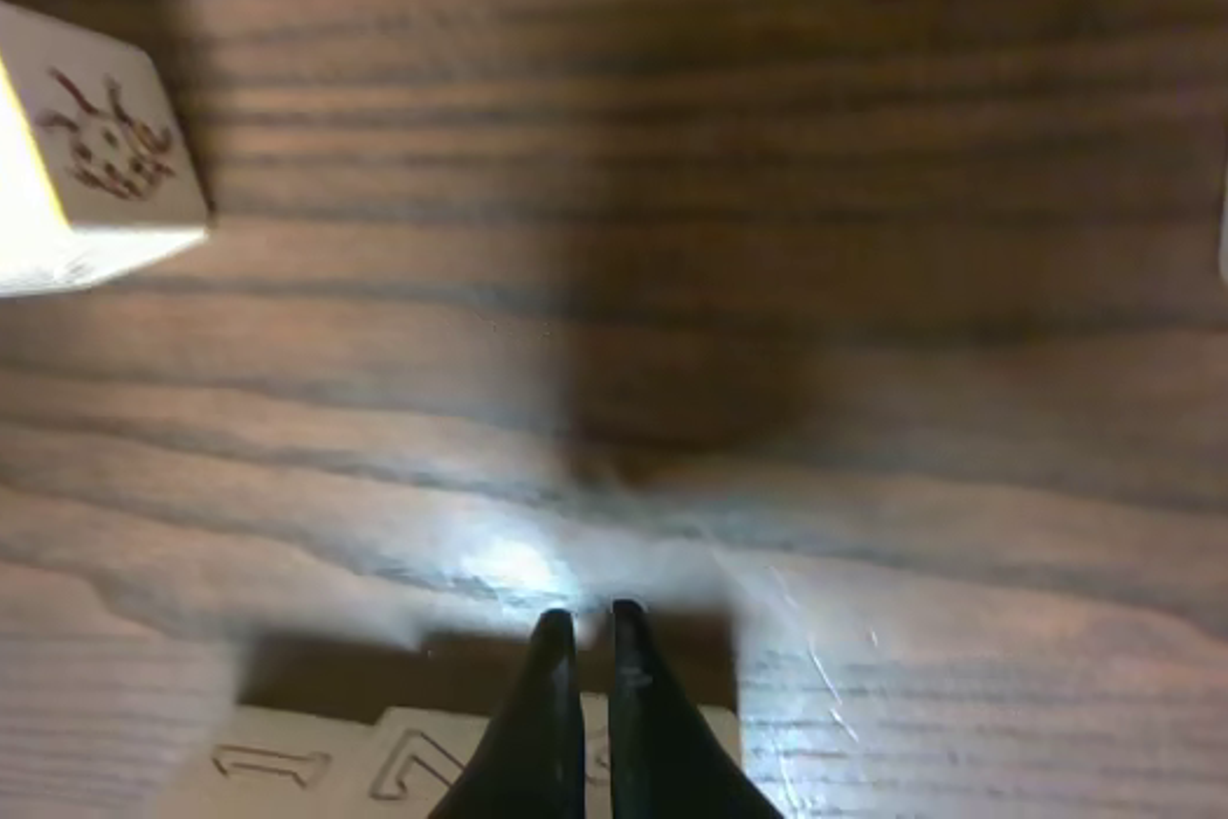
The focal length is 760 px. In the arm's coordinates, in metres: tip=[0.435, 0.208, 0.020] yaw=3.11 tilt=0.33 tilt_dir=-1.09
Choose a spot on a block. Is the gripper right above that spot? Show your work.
Block: at (12, 176)
Where the gripper would land: (598, 591)
Offset right in the image ≈ -0.068 m
Offset up in the image ≈ 0.060 m
Image right, in the arm's axes = (cos(yaw), sin(yaw)) = (cos(3.11), sin(3.11)) = (-1.000, 0.032)
Image up, in the arm's axes = (-sin(yaw), cos(yaw)) = (-0.032, -1.000)
Move = offset right × image right + offset up × image up = -0.068 × (-1.000, 0.032) + 0.060 × (-0.032, -1.000) = (0.066, -0.062) m
Goal = tip + move = (0.435, 0.208) + (0.066, -0.062) = (0.501, 0.146) m
Distance to move = √(0.066² + (-0.062)²) = 0.091 m
Lined up (within 0.02 m)? 0.091 ≥ 0.02, so no
